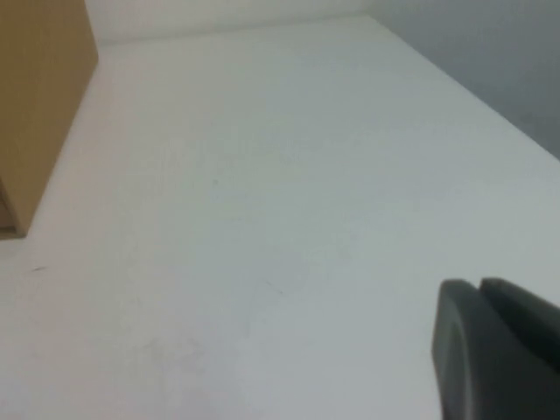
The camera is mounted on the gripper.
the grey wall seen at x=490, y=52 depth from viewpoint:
67.9 cm
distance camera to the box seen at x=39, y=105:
40.9 cm
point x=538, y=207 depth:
36.0 cm
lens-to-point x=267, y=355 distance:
27.7 cm
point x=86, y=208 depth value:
38.9 cm
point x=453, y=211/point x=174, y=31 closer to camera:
Point x=453, y=211
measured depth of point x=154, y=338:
28.9 cm
